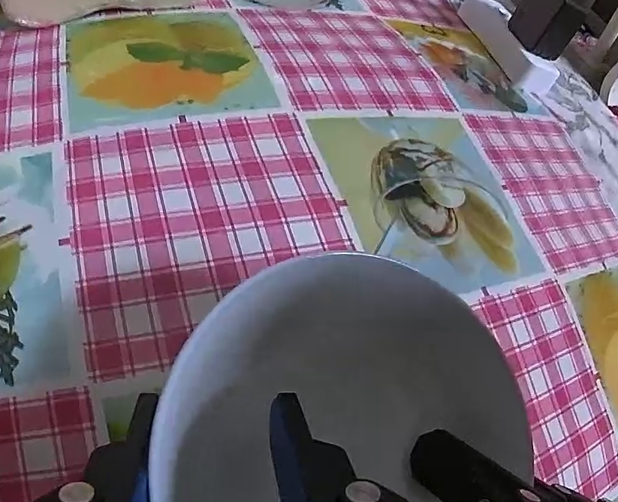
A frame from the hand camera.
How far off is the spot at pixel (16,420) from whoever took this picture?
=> It's 5.1in away.
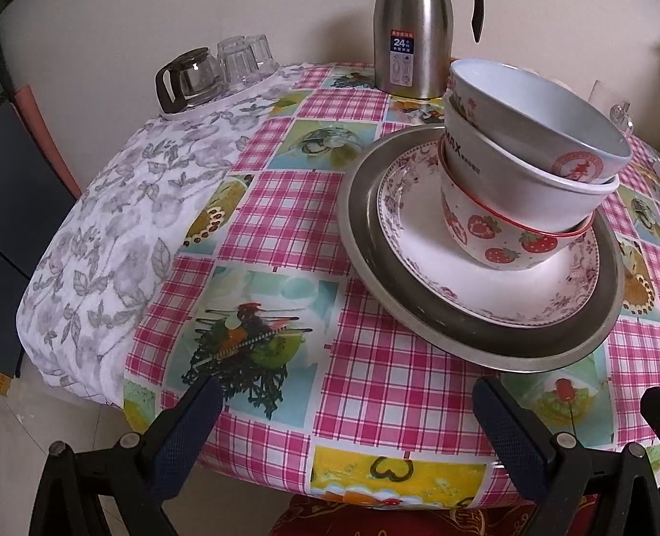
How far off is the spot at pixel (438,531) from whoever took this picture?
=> It's 6.5in away.
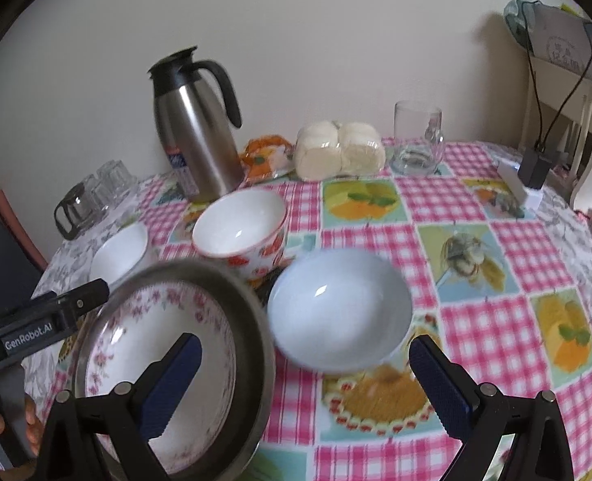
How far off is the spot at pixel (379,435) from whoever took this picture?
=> It's 5.8in away.
